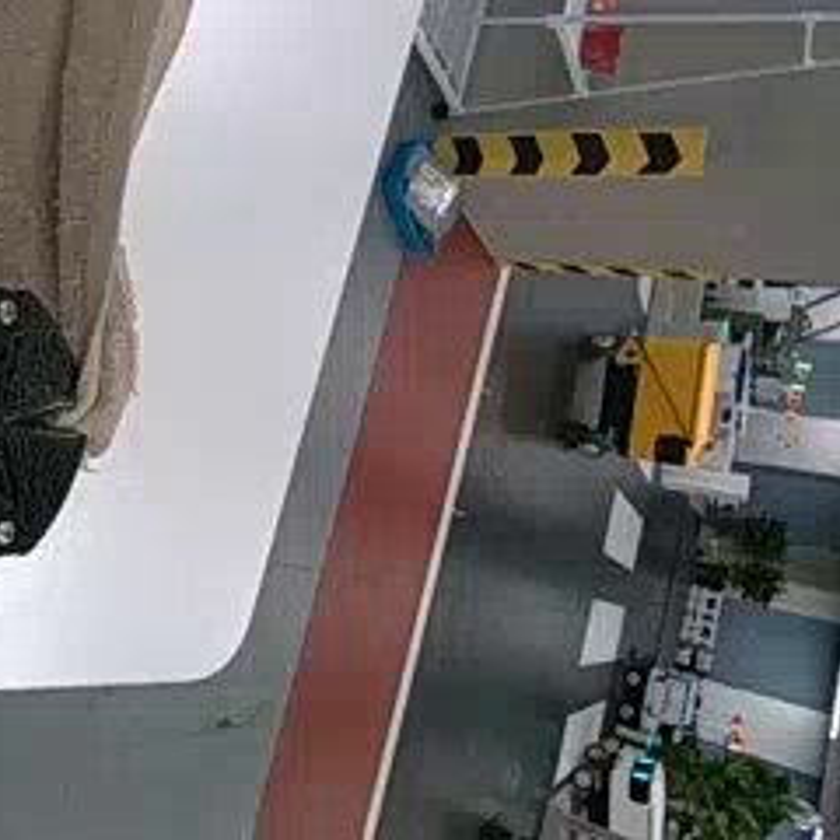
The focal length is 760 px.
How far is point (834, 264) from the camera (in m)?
2.31
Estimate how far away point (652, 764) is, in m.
6.28
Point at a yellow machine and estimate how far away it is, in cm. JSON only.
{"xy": [642, 414], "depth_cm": 434.4}
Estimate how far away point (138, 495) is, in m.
0.39
